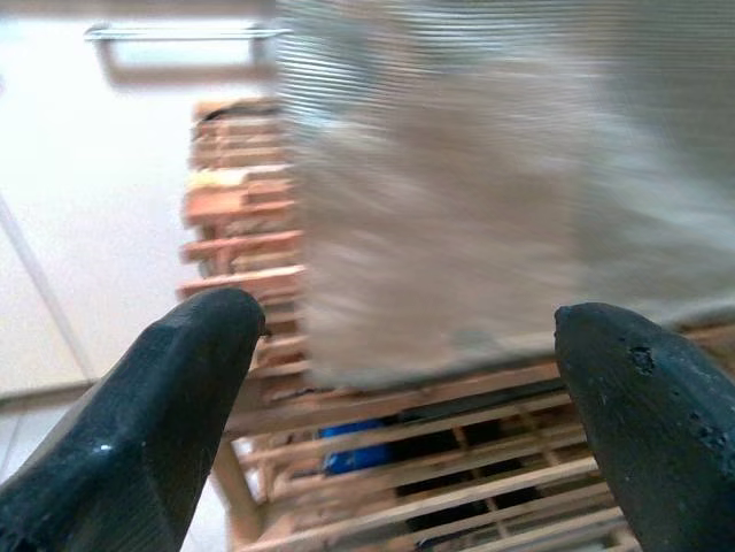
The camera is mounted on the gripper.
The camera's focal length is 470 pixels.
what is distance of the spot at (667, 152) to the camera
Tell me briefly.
9.0 inches or so.
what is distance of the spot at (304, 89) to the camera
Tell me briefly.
6.7 inches or so.
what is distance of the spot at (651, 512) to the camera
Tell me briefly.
2.8 inches or so.
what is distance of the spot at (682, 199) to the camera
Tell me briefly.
10.0 inches or so.
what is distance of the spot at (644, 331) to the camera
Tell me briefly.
2.9 inches or so.
